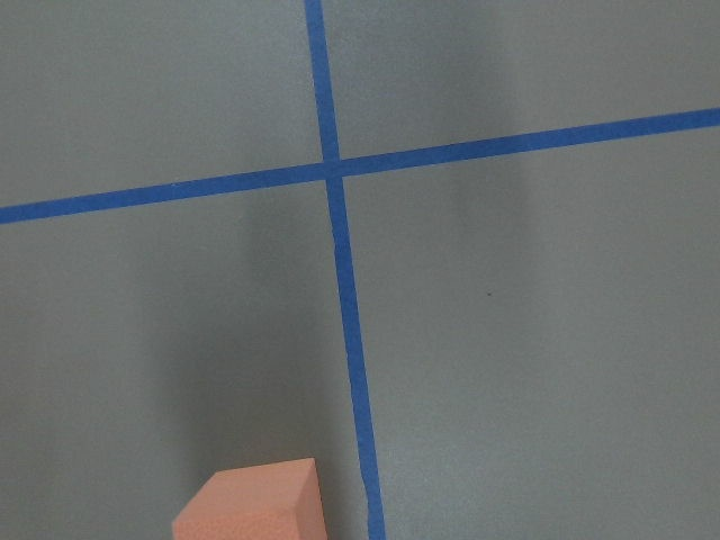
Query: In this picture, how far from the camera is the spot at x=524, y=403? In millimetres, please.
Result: 304
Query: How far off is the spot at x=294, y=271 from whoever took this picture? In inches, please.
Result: 12.2
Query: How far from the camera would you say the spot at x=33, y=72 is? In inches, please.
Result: 12.5
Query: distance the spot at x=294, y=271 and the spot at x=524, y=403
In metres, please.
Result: 0.157
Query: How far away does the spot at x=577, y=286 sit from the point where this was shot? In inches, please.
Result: 11.9
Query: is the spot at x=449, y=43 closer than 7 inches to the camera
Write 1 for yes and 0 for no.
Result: 0
